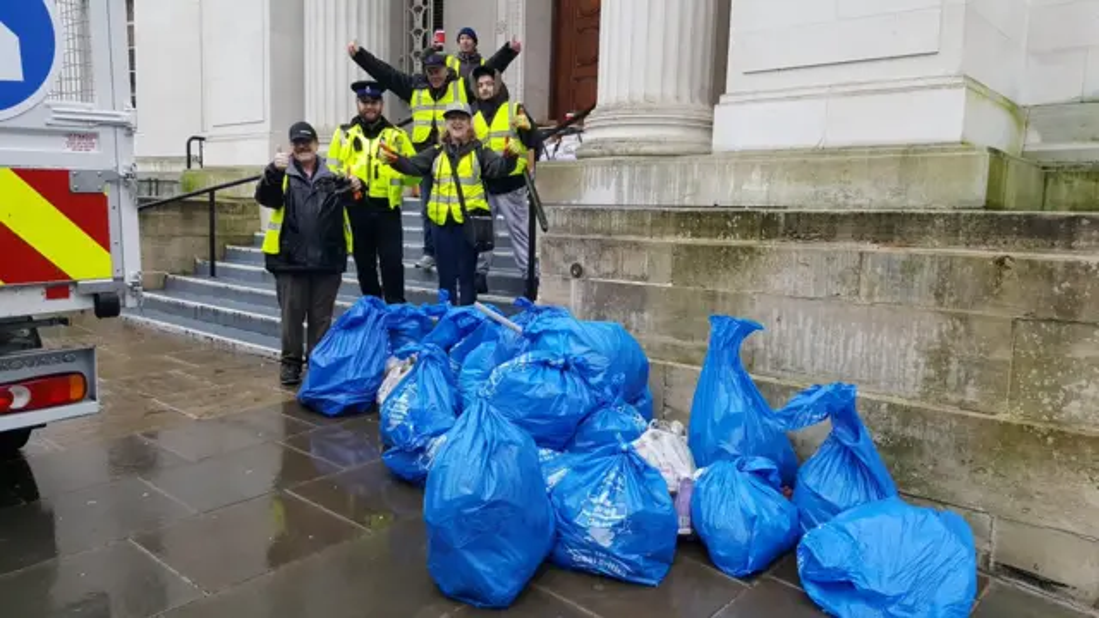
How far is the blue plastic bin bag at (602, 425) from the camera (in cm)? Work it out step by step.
Edges: (566, 450), (639, 411)
Physical size ≈ 36.0 cm
Apparent size = sqrt((639 - 566)^2 + (450 - 411)^2) = 83 px
Focal length ≈ 800 px
Depth = focal length * physical size / apparent size = 800 * 36.0 / 83 = 347.0 cm
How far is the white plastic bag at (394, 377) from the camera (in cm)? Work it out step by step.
Edges: (415, 355), (375, 402)
Physical size ≈ 35.2 cm
Apparent size = sqrt((415 - 375)^2 + (402 - 355)^2) = 62 px
Depth = focal length * physical size / apparent size = 800 * 35.2 / 62 = 454.2 cm
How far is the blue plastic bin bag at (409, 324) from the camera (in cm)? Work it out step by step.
Edges: (385, 322), (434, 322)
Physical size ≈ 30.3 cm
Apparent size = 434 - 385 = 49 px
Depth = focal length * physical size / apparent size = 800 * 30.3 / 49 = 494.7 cm
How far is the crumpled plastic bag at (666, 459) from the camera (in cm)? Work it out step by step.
Edges: (649, 425), (692, 476)
Physical size ≈ 27.8 cm
Apparent size = sqrt((692 - 649)^2 + (476 - 425)^2) = 67 px
Depth = focal length * physical size / apparent size = 800 * 27.8 / 67 = 331.9 cm
